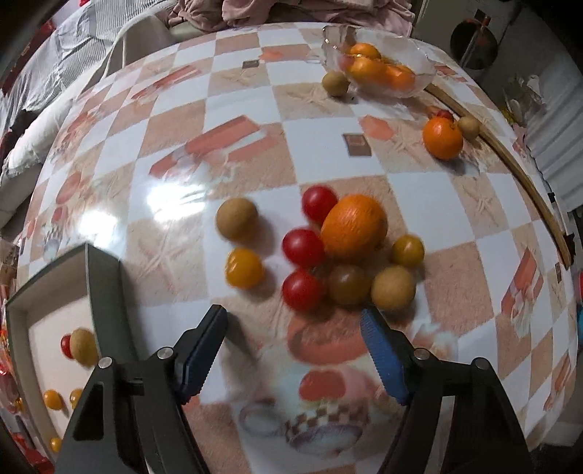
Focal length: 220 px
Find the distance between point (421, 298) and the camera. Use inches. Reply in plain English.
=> Point (421, 298) sits about 4.9 in away.
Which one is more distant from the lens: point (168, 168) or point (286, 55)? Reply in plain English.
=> I'd go with point (286, 55).
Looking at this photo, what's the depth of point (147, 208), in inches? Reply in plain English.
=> The depth is 5.5 in.
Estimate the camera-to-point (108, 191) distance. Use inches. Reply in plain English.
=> Estimated at 5.7 in.
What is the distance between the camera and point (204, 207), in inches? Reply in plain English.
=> It's about 5.5 in away.
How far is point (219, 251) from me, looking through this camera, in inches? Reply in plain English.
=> Approximately 5.2 in.
